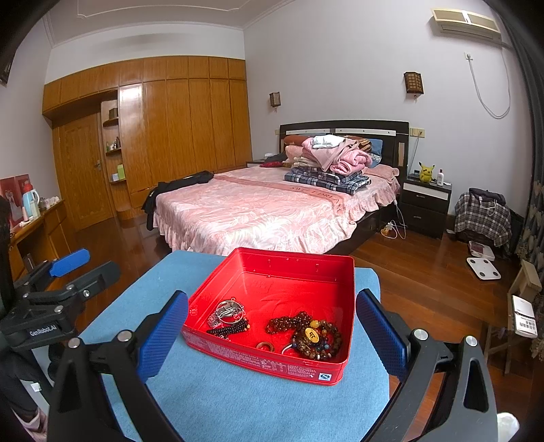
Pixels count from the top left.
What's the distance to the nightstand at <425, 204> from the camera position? Approx. 58.6 inches
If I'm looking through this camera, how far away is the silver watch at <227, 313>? Approx. 13.4 inches
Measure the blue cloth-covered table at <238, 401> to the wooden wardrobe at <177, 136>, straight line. Approx. 134.8 inches
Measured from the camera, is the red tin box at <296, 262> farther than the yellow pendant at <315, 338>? Yes
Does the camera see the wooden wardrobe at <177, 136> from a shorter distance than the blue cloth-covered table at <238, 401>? No
